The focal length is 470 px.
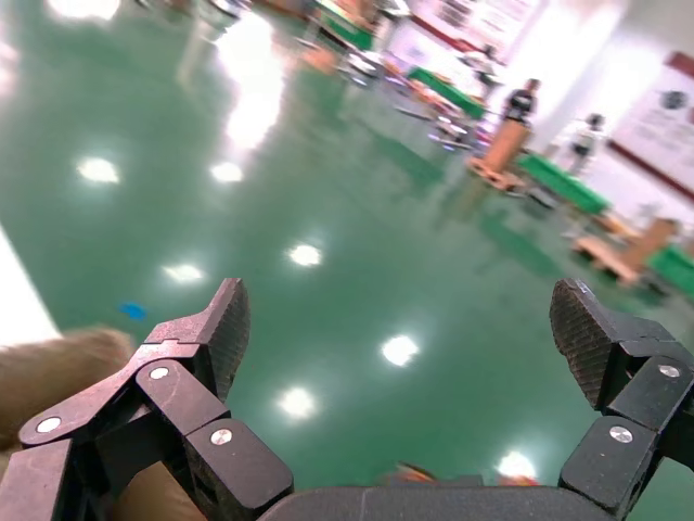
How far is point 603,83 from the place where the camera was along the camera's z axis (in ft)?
18.242

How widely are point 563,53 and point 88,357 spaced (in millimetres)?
6545

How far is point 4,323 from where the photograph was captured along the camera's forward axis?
0.614 meters

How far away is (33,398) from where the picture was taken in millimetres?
361

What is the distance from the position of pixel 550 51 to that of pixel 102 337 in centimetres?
654.4

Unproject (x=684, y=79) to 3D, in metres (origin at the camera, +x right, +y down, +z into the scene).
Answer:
(3.866, -2.069, 5.222)

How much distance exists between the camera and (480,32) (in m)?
5.990

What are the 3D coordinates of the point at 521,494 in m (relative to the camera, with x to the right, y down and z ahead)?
(0.025, 0.034, 0.066)

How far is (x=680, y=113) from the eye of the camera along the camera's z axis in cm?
531.8

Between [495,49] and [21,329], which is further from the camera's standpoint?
[495,49]

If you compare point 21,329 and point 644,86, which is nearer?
point 21,329

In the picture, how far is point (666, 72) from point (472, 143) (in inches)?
91.76

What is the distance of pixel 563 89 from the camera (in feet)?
18.933

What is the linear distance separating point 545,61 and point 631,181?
6.033ft

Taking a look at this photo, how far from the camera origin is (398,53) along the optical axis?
6.353 metres

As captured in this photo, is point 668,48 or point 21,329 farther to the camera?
point 668,48

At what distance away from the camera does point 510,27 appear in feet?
19.151

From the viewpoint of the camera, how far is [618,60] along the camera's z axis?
17.850 feet

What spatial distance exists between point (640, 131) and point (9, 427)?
662.3 cm

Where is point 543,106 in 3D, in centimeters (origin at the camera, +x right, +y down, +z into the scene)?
(250.5, -195.3, 591.2)

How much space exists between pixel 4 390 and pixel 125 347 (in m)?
0.080
